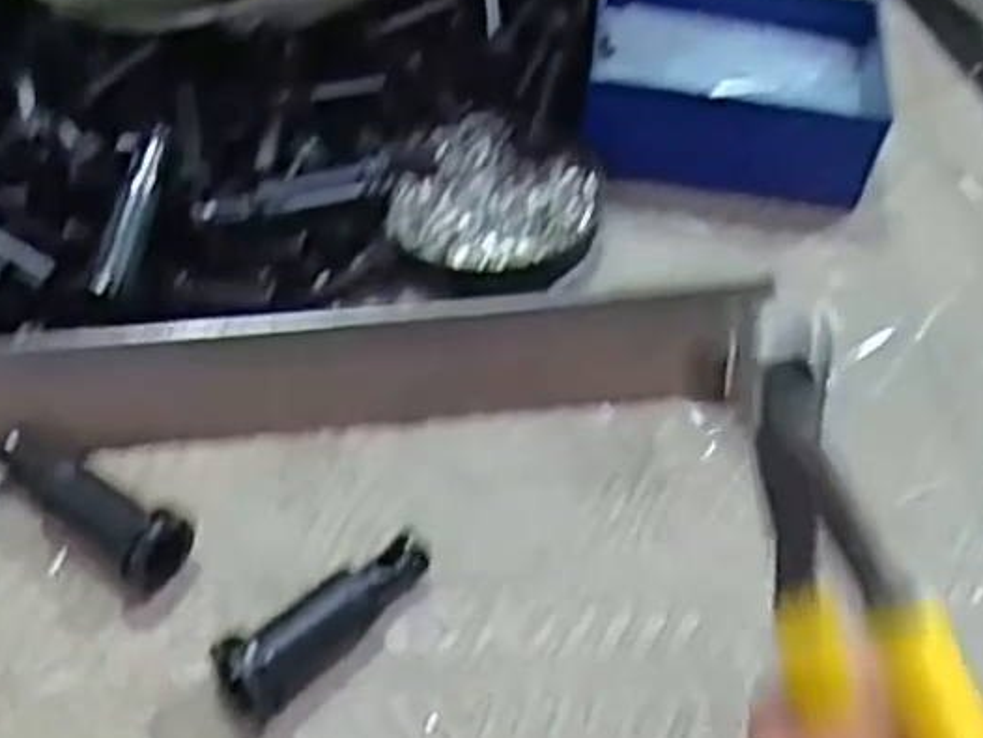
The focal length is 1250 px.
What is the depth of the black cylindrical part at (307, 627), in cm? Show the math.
Endpoints: (225, 696), (412, 534)
Real size: about 6.7 cm
Apparent size = sqrt((412 - 225)^2 + (696 - 534)^2) = 247 px
Distance = focal length * real size / apparent size = 1250 * 6.7 / 247 = 33.9 cm
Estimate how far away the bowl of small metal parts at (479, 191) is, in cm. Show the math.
Endpoints: (388, 198), (600, 197)
Real size: about 7.7 cm
Apparent size = sqrt((600 - 388)^2 + (198 - 197)^2) = 212 px
Distance = focal length * real size / apparent size = 1250 * 7.7 / 212 = 45.4 cm
